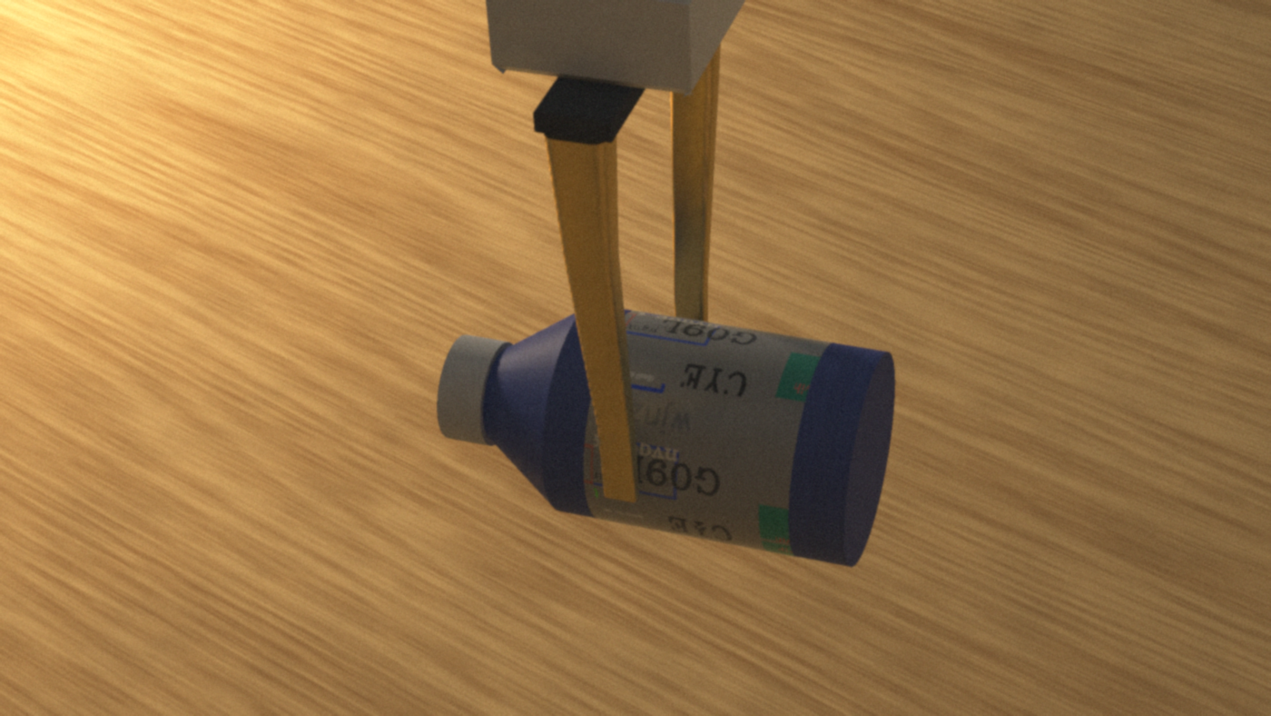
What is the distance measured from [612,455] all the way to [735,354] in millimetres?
43

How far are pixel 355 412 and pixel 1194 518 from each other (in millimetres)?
432

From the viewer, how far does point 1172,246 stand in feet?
4.174

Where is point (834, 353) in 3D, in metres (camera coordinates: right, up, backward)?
(0.053, 0.001, -0.569)

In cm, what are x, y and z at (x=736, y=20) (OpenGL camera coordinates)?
(7.0, 23.2, -147.9)

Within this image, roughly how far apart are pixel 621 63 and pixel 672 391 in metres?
0.111

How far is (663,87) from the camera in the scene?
0.486 metres

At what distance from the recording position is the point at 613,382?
0.538m

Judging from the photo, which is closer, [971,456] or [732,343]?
[732,343]

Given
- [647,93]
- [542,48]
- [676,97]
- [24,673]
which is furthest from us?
[647,93]

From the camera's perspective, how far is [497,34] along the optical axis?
49.1 cm

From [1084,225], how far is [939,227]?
88 mm

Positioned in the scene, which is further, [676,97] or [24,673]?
[24,673]

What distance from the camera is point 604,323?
0.522 m

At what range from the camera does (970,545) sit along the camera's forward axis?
1.055 meters

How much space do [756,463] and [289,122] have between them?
85.1cm

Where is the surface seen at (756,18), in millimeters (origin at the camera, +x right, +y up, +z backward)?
(84, 234, -1482)

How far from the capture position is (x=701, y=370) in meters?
0.567

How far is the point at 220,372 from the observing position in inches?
45.09

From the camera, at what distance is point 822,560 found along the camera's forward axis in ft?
1.882

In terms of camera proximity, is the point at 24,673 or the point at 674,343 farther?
the point at 24,673

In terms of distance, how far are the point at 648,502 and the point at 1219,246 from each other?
78.8 centimetres

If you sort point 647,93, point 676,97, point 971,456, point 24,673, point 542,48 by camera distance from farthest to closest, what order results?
point 647,93 > point 971,456 > point 24,673 > point 676,97 > point 542,48
